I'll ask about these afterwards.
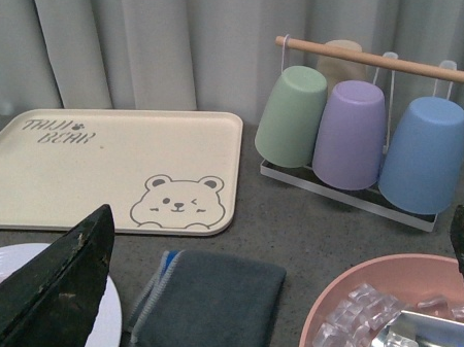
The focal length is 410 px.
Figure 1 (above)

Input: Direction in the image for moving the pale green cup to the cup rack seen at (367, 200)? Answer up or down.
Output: down
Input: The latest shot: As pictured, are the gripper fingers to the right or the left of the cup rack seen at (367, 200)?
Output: left
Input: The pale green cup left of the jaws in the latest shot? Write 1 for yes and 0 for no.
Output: 0
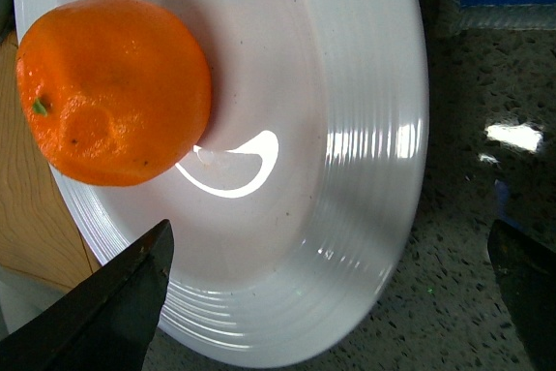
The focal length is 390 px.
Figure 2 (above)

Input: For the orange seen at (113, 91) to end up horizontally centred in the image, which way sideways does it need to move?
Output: right
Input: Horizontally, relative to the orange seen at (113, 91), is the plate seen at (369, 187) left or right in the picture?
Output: right
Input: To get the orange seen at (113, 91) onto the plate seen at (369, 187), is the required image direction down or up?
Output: down
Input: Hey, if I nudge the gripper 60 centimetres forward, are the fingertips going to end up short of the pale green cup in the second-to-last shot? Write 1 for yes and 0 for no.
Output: 0
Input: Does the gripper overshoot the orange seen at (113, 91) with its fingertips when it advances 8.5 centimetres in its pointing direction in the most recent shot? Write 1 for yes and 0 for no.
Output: 1
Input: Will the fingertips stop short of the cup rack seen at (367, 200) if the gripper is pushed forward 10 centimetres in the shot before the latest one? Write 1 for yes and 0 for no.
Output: 1
